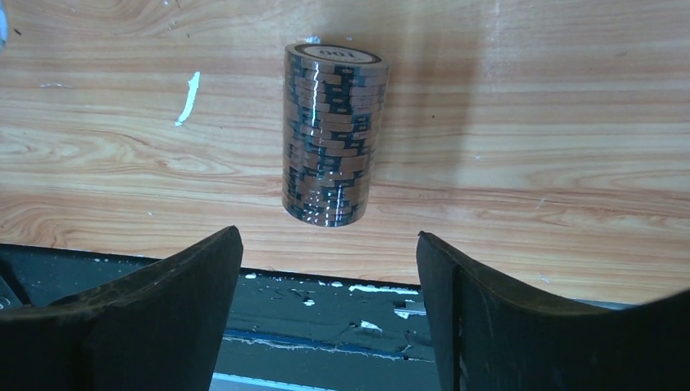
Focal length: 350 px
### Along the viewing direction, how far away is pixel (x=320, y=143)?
129 mm.

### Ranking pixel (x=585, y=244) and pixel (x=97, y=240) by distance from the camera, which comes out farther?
Pixel (x=97, y=240).

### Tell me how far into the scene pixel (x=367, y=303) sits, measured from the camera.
226 mm.

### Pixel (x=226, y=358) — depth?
283 mm.

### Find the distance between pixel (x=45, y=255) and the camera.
259 mm.

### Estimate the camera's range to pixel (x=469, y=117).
154 mm.

